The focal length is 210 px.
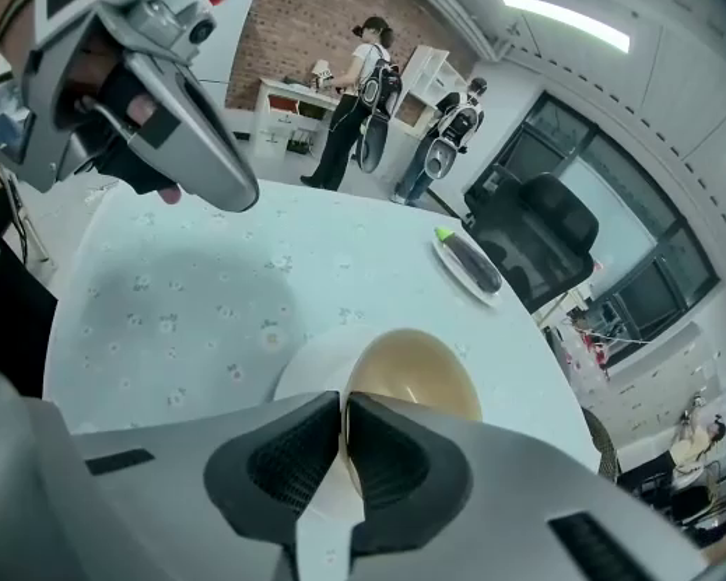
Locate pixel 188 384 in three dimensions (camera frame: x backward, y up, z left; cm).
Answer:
(-10.8, -6.4, 11.5)

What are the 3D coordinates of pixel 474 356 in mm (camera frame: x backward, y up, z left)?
(-262, -87, -149)

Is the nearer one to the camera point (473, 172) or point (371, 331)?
point (371, 331)

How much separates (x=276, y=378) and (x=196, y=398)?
0.057 meters

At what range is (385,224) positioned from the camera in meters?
0.354

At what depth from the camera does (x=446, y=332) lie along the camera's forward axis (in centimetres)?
26.3

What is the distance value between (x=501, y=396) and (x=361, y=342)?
212 mm

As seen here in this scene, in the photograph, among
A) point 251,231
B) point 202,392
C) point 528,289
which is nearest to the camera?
point 202,392

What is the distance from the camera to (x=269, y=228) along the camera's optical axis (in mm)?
226

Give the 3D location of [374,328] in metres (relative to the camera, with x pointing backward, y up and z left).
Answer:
(-0.212, -0.038, -0.011)

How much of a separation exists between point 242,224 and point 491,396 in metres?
0.363

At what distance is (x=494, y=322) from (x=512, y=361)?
0.071 metres

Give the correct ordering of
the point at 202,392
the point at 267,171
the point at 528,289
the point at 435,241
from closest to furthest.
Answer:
the point at 202,392
the point at 435,241
the point at 528,289
the point at 267,171

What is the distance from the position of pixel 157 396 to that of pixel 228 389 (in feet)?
0.162

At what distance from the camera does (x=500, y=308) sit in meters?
0.377

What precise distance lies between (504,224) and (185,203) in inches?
39.30

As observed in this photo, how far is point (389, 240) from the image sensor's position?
0.330 meters

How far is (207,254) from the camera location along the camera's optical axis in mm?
170

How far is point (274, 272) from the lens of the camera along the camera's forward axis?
19.6 cm

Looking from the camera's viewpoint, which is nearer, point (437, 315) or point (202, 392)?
point (202, 392)

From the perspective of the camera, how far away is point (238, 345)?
142mm

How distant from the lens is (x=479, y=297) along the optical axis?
345mm
